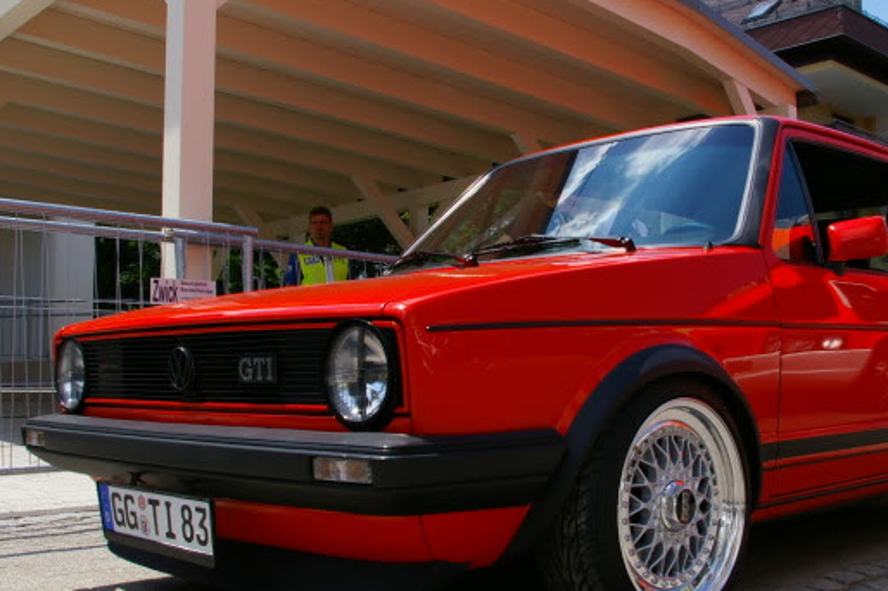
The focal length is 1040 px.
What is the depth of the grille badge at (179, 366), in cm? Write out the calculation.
Edges: (178, 345), (182, 392)
True size ≈ 10.3 cm
Apparent size = √((182 - 178)² + (392 - 345)²) = 47 px
Depth = focal length · true size / apparent size = 1040 · 10.3 / 47 = 227.9 cm
